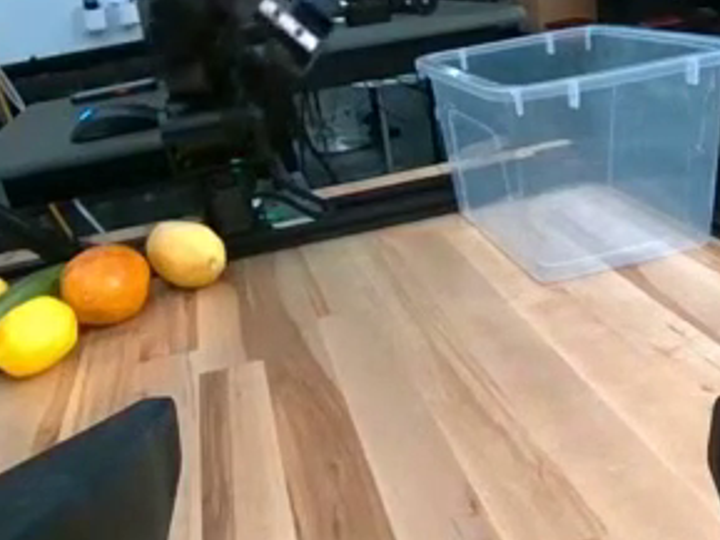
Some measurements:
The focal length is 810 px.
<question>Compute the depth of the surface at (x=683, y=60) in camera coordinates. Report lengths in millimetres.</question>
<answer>about 528 mm</answer>
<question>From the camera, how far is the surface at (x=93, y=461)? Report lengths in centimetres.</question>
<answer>about 8.5 cm</answer>
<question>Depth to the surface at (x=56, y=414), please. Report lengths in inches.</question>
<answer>about 20.8 in</answer>
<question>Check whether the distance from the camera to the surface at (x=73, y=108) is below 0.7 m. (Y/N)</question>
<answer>N</answer>
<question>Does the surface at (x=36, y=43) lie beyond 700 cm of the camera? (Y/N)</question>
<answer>N</answer>
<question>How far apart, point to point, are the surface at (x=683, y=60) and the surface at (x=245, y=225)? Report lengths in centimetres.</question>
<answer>about 40.9 cm</answer>
